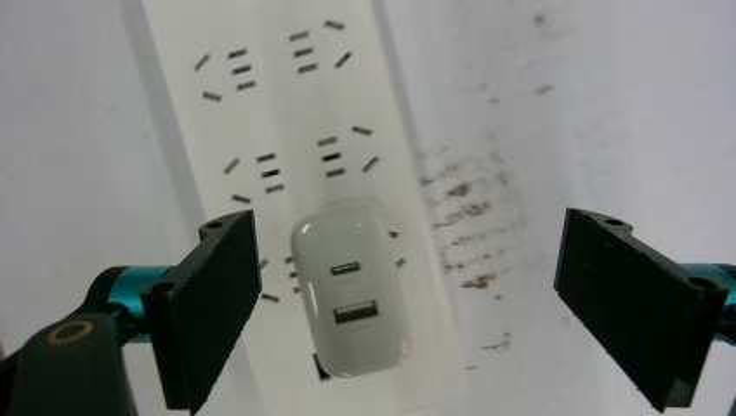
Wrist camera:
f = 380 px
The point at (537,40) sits 172 millimeters from the camera.
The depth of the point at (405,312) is 151 millimeters.
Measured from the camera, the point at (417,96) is 175 millimeters away.
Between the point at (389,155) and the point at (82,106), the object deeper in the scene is the point at (82,106).
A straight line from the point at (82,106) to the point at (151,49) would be 43 millimeters long.
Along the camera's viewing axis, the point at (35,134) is 178 millimeters out.
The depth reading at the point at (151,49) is 174 millimeters.
